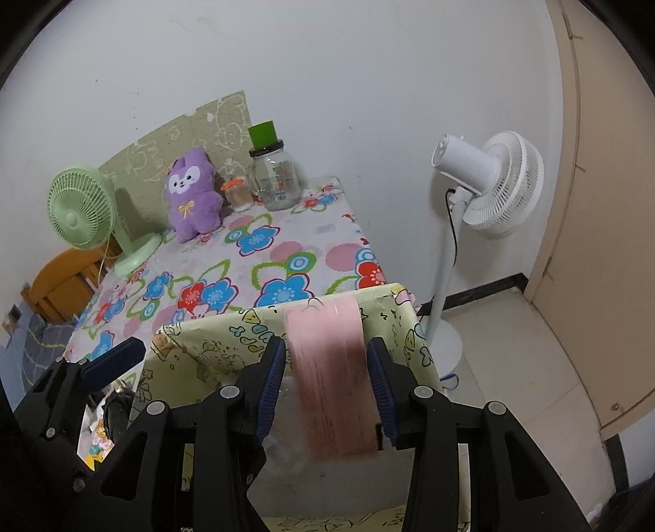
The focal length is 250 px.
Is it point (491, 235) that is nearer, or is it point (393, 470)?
point (393, 470)

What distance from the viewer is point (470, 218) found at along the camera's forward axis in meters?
0.532

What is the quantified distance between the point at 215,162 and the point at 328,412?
24.86 inches

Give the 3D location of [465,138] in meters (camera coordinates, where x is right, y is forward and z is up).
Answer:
(0.404, 0.562, 0.410)

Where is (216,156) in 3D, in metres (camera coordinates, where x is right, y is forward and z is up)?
(-0.273, 0.537, 0.313)

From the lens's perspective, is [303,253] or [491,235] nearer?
[303,253]

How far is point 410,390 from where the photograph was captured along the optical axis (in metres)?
0.079

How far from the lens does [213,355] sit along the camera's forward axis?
7.48 inches

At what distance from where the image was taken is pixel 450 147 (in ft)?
1.431

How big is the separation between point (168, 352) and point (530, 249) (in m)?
1.281

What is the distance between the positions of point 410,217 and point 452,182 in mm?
175

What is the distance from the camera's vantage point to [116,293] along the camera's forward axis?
0.443 metres

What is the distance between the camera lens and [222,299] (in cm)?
33.9

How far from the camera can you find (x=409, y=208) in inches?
27.72

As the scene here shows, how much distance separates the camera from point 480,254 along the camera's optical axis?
2.878 feet

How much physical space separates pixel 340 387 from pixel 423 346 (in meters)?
0.048
